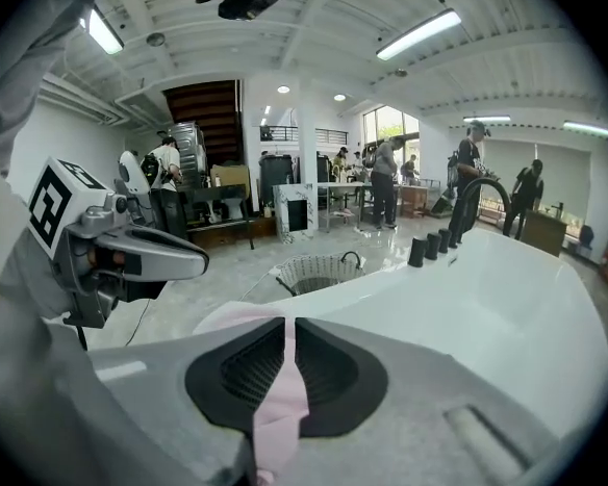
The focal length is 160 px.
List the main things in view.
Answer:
gripper, pink cloth, bathtub, basket, people, tables, ceiling lights
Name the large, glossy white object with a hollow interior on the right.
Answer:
a bathtub
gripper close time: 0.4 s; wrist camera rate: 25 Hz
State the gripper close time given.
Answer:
0.4 s
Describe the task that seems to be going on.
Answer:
A gripper is handling a pink cloth at a bathtub, near a basket.
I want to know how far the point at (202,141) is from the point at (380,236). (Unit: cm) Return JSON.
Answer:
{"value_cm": 339}
